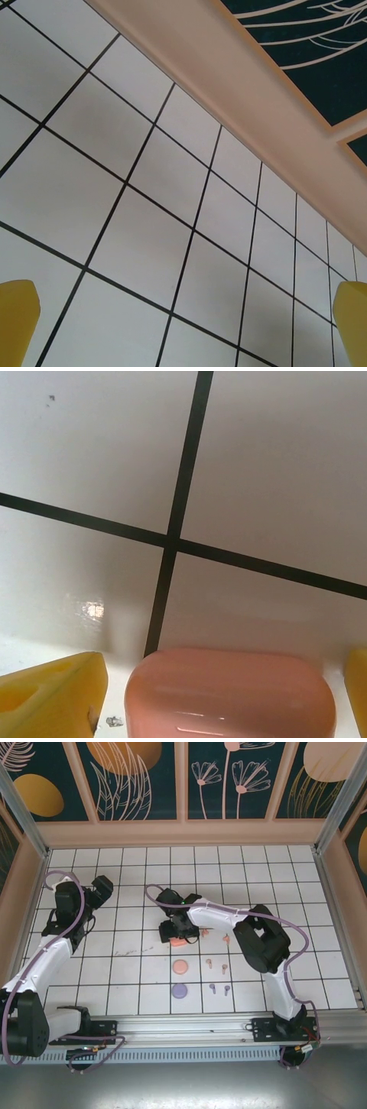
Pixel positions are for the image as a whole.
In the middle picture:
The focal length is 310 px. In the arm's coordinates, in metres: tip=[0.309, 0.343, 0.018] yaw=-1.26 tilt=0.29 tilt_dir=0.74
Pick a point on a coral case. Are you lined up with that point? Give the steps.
Coral case: at (230, 706)
Where the gripper would land: (225, 667)
Gap right in the picture ≈ 0.003 m
Gap up in the picture ≈ -0.004 m
Picture right, in the arm's axes = (cos(yaw), sin(yaw)) = (cos(-1.26), sin(-1.26)) = (0.306, -0.952)
Picture up, in the arm's axes = (-sin(yaw), cos(yaw)) = (0.952, 0.306)
Move = gap right × picture right + gap up × picture up = 0.003 × (0.306, -0.952) + (-0.004) × (0.952, 0.306) = (-0.003, -0.004) m
Target = tip + move = (0.309, 0.343) + (-0.003, -0.004) = (0.306, 0.339) m
Length of the move = √((-0.003)² + (-0.004)²) = 0.005 m
Lined up (within 0.02 m)? 0.005 < 0.02, so yes
